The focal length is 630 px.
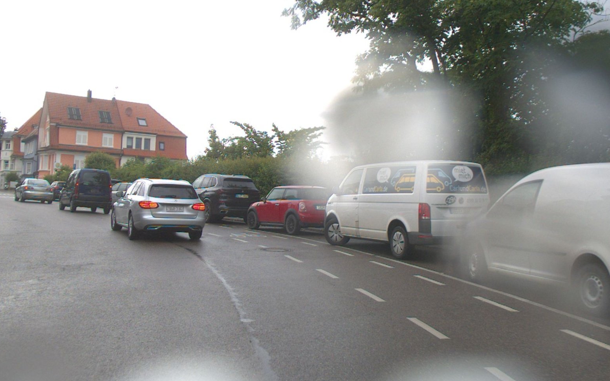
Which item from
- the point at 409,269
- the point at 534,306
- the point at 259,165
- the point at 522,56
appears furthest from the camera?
the point at 259,165

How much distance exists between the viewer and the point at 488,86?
56.2 ft

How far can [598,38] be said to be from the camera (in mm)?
17112

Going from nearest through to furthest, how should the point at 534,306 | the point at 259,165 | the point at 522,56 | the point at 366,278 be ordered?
the point at 534,306
the point at 366,278
the point at 522,56
the point at 259,165

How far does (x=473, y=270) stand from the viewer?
10.4 meters

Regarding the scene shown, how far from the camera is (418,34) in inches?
698

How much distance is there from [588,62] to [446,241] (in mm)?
7917

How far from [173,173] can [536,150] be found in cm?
2616

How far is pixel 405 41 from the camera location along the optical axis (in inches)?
706

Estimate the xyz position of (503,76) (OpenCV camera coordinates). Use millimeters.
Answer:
(5489, -3004, 17408)

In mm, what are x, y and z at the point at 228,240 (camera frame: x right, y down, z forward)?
(-2055, 1279, 16976)

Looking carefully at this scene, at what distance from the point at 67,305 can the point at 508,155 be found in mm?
12454

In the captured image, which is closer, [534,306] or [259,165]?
[534,306]

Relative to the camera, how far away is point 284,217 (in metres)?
19.3

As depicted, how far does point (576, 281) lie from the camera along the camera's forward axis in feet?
26.2

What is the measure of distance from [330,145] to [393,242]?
22.5 meters

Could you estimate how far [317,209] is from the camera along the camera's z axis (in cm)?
1883

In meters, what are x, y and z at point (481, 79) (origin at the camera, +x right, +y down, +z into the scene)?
(5.11, -3.06, 18.28)

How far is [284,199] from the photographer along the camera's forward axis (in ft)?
64.5

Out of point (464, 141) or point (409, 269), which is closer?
point (409, 269)

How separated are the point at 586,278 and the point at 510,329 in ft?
4.53

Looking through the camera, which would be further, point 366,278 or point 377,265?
point 377,265

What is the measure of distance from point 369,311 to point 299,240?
9.72 metres
